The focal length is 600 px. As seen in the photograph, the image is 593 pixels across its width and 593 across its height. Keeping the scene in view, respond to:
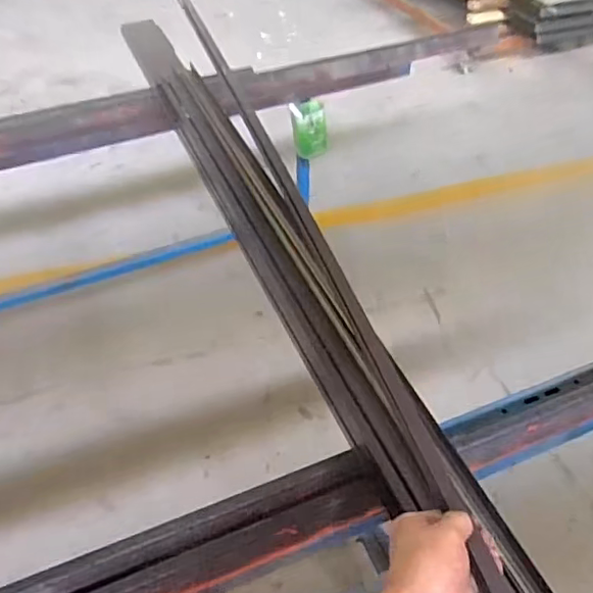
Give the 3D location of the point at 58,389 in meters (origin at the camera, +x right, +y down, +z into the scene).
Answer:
(-0.815, 0.317, 2.066)

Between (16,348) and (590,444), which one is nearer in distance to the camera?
(590,444)

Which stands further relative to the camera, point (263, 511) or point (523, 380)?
point (523, 380)

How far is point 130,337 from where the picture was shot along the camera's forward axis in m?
2.199

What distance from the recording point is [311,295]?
928mm

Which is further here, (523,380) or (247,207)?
(523,380)

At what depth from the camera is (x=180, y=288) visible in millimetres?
2255

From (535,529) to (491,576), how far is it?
1.260 m

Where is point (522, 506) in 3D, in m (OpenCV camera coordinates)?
(0.616, 0.574, 1.637)

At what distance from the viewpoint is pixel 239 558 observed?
0.741 meters

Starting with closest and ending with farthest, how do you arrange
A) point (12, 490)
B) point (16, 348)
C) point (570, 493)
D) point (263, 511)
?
point (263, 511) → point (570, 493) → point (12, 490) → point (16, 348)

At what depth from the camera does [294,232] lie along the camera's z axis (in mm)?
1004

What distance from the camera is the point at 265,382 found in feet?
6.556

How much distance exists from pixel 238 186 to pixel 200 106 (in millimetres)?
325

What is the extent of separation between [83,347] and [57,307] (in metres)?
0.195

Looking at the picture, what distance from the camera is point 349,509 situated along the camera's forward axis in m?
0.772

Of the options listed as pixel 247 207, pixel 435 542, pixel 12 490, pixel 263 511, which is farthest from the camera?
pixel 12 490

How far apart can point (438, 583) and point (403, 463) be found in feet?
0.941

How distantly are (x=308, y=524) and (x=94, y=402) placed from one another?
1.463 metres

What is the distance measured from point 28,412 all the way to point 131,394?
0.329 m

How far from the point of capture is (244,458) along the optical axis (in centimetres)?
186.3

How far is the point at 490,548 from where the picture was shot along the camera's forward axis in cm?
52.5

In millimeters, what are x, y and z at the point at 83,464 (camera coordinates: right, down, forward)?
(-682, 537, 1928)
